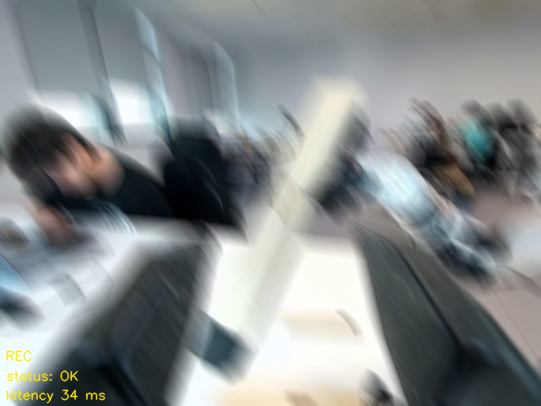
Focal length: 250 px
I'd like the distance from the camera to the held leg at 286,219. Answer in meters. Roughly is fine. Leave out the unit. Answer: 0.20
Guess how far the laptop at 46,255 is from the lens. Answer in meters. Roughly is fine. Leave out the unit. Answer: 0.74
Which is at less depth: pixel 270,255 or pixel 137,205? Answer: pixel 270,255
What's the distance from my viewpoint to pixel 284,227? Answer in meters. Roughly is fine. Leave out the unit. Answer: 0.20
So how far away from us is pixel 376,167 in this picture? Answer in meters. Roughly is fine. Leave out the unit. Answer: 0.34
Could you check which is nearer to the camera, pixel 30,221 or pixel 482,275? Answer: pixel 482,275
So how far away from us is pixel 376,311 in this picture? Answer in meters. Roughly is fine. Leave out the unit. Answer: 0.08
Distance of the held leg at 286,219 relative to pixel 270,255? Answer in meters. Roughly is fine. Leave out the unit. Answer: 0.03
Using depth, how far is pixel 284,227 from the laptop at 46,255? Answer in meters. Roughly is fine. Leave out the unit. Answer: 0.87
